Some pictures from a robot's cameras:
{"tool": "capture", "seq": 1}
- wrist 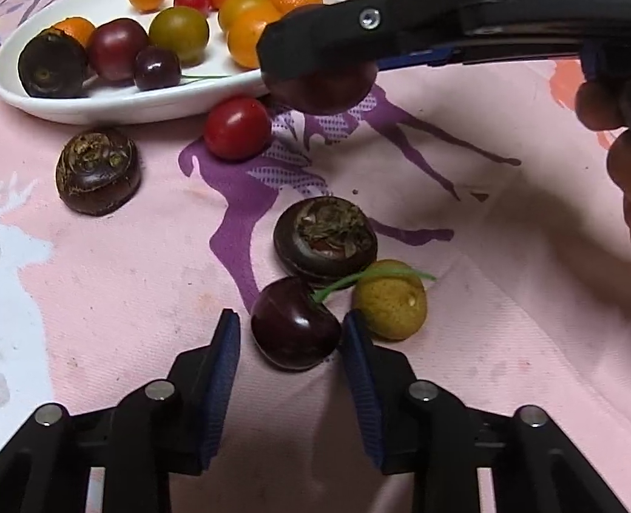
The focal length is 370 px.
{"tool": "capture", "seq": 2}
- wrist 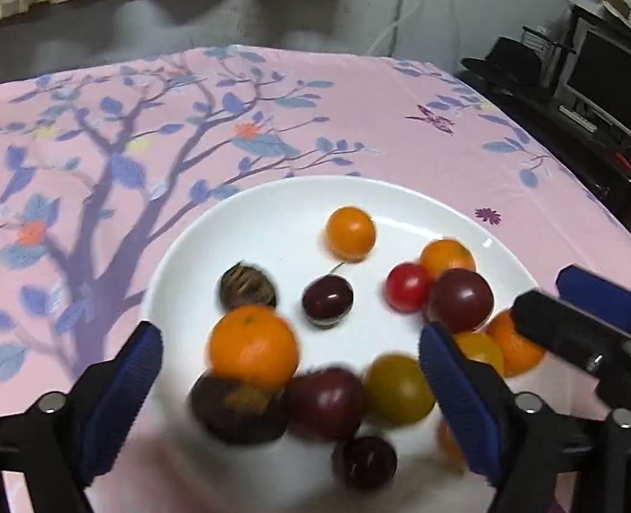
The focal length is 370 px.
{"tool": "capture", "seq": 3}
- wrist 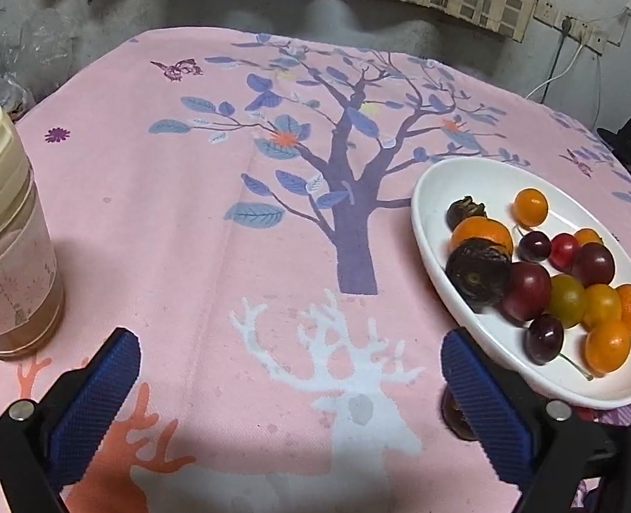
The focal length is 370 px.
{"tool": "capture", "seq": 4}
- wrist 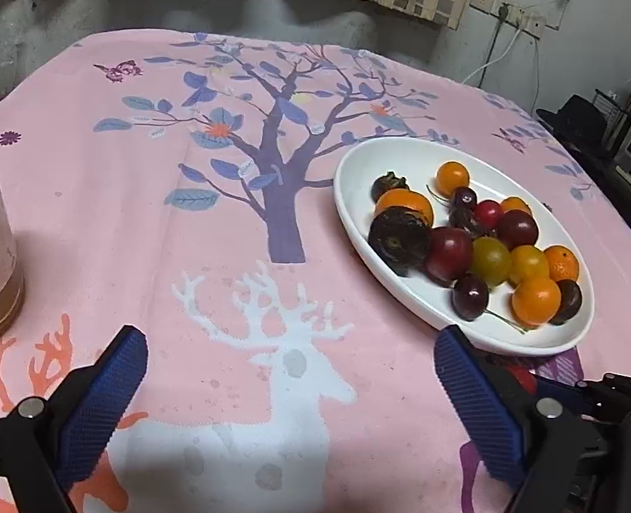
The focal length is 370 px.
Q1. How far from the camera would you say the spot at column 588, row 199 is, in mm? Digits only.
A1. 455

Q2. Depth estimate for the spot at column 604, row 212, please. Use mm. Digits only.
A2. 443

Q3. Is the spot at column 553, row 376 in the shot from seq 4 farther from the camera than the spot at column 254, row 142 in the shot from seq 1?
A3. yes

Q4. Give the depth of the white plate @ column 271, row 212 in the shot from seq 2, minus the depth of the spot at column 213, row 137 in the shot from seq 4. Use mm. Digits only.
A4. -79

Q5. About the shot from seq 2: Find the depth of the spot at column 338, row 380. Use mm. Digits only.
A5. 158

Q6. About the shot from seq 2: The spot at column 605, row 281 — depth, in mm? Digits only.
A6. 140

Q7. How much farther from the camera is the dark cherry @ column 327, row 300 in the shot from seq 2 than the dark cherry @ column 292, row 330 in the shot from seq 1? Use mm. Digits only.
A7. 94

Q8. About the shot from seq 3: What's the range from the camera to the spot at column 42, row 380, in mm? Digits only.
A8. 146

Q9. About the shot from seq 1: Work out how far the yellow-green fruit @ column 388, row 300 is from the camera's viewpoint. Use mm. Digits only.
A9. 118

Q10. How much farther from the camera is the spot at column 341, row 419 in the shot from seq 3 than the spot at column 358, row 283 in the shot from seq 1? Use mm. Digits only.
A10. 48

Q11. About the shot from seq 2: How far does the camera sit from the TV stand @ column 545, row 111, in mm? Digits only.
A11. 893

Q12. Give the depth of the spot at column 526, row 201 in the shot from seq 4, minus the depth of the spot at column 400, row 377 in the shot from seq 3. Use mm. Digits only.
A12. 166

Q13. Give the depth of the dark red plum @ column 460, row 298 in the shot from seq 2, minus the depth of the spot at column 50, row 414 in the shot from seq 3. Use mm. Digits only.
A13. 139

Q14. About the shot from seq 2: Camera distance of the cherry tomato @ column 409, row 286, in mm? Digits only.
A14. 226

